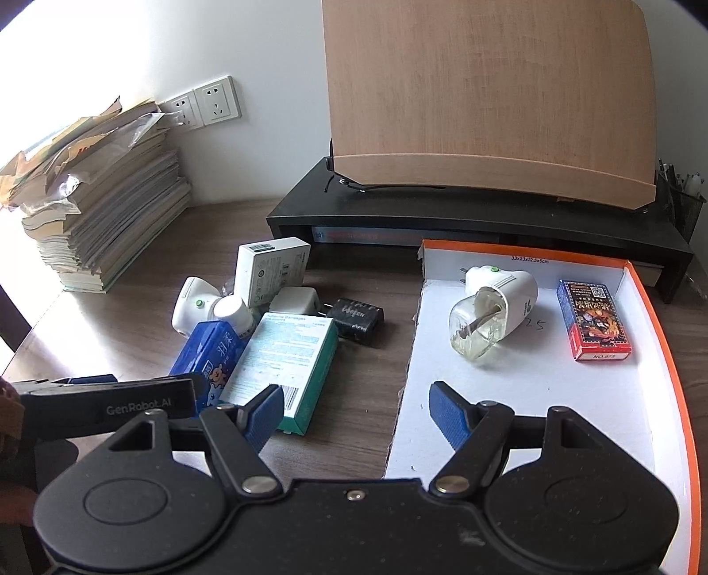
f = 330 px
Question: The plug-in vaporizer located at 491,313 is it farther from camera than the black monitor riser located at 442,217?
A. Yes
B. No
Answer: B. No

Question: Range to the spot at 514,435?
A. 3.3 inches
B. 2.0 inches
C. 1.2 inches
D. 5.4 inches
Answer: A. 3.3 inches

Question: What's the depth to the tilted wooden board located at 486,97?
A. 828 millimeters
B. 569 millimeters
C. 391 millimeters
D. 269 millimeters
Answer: D. 269 millimeters

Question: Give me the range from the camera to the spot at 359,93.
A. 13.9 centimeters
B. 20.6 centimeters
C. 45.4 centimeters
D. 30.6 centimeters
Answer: D. 30.6 centimeters

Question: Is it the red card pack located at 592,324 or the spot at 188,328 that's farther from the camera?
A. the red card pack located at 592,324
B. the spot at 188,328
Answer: B. the spot at 188,328

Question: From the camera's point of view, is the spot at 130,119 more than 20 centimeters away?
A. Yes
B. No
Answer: A. Yes

